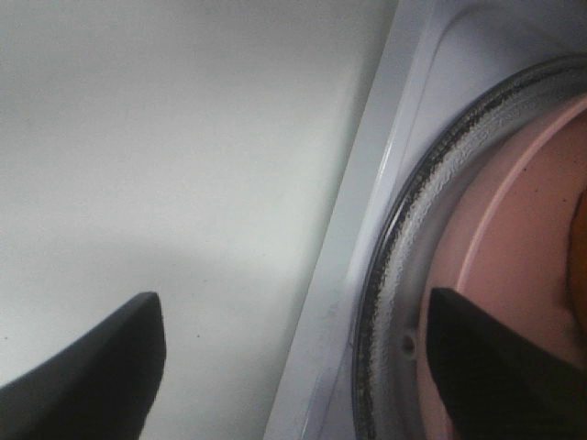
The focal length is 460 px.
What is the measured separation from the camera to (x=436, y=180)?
0.172 meters

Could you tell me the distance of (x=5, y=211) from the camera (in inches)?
6.89

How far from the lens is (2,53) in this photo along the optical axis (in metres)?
0.172

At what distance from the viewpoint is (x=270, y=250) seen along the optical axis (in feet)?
0.685

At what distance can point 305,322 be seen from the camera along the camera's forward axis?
186 mm

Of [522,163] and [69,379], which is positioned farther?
[522,163]

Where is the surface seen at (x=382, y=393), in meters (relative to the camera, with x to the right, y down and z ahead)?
(0.031, 0.068, 0.164)

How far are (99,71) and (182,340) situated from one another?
0.116 metres

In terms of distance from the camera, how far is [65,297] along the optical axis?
7.20 inches

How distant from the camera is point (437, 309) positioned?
10.7cm

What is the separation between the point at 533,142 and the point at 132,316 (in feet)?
0.438

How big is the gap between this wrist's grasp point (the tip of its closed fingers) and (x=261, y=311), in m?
0.092

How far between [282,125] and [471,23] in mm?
92

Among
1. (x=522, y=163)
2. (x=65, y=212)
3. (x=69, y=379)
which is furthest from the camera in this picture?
(x=65, y=212)

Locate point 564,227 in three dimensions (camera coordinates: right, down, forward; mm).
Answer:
(112, 10, 191)

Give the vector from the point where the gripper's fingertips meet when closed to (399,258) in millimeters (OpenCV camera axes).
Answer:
(38, -12, 45)

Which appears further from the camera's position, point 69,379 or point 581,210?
point 581,210

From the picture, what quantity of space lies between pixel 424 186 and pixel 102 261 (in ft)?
0.427

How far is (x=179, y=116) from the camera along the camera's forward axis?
194mm

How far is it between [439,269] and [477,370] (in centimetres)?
6.8

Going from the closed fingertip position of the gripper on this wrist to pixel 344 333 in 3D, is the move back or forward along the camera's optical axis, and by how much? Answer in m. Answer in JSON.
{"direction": "forward", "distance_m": 0.048}

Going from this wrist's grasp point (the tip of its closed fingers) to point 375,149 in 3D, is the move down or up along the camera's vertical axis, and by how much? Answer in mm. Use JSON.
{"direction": "up", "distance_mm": 53}

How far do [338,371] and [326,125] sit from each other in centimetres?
10.9

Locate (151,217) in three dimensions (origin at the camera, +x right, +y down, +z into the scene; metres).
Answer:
(-0.059, 0.006, 0.192)

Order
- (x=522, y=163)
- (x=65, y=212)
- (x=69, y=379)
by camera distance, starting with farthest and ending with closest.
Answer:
(x=65, y=212) > (x=522, y=163) > (x=69, y=379)

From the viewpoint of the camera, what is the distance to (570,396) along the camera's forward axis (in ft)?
0.220

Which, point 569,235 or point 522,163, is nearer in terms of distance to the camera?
point 522,163
